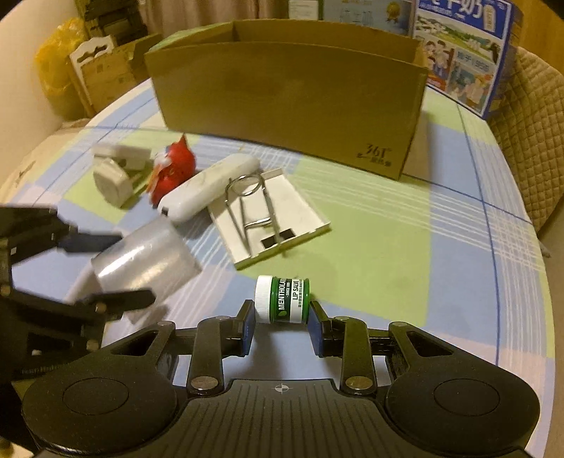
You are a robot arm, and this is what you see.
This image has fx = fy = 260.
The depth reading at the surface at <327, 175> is 0.264 m.
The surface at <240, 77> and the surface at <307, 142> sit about 0.101 m from each other.
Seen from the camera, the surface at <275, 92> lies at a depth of 0.232 m.
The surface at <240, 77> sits 0.231 m from the camera.
